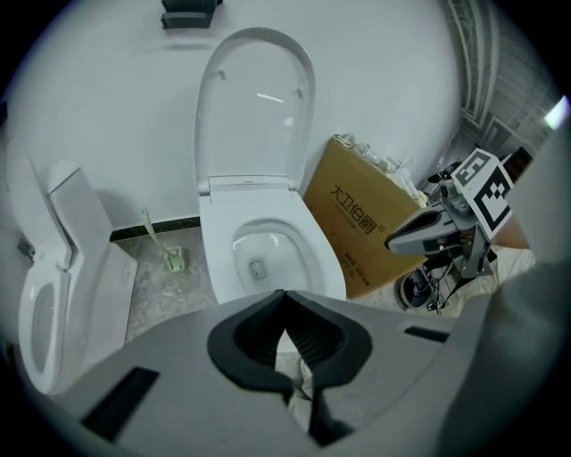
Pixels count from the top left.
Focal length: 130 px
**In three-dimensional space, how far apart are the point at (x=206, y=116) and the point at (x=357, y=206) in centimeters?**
73.8 cm.

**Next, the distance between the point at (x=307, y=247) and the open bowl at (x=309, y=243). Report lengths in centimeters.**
2.0 cm.

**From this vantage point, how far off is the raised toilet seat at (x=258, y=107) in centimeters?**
33.3 cm.

